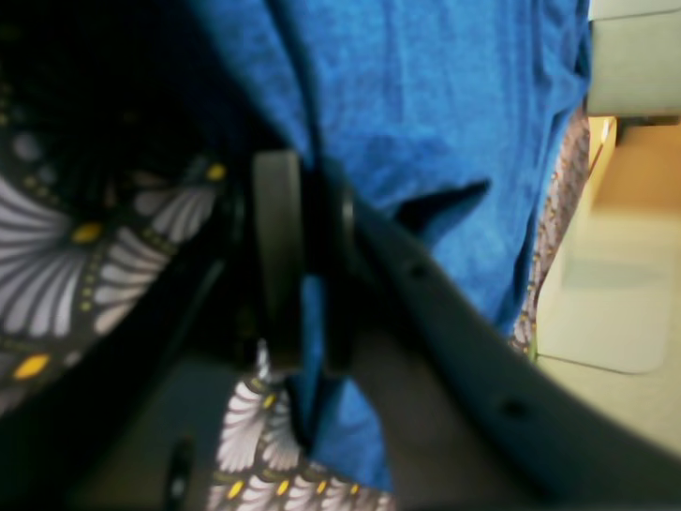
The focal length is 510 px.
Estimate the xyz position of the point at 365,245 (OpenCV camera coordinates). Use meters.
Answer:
(0.004, -0.002, 0.090)

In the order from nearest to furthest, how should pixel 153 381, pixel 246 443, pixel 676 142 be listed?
1. pixel 153 381
2. pixel 246 443
3. pixel 676 142

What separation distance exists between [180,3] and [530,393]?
86 millimetres

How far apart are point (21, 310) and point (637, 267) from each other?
2.281 feet

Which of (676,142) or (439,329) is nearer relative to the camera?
(439,329)

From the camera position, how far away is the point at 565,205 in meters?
0.606

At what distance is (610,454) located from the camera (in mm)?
54

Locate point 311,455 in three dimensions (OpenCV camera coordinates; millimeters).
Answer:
(-11, 73, 191)

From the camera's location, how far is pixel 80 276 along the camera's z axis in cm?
10.5

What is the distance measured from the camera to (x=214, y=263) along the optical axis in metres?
0.083

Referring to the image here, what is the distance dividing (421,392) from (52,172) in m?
0.081

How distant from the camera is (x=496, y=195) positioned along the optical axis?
13.66 inches

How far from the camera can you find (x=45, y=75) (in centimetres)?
9.4

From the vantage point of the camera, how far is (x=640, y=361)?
515 millimetres

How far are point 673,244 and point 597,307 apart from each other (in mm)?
180

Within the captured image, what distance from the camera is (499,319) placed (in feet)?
1.273

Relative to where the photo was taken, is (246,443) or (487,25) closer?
(246,443)

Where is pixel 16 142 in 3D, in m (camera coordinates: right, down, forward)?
(-0.061, -0.021, 0.091)

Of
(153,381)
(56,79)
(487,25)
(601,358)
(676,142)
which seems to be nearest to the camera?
(153,381)

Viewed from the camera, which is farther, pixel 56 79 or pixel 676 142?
pixel 676 142

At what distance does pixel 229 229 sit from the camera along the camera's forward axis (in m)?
0.091

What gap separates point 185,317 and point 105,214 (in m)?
0.052
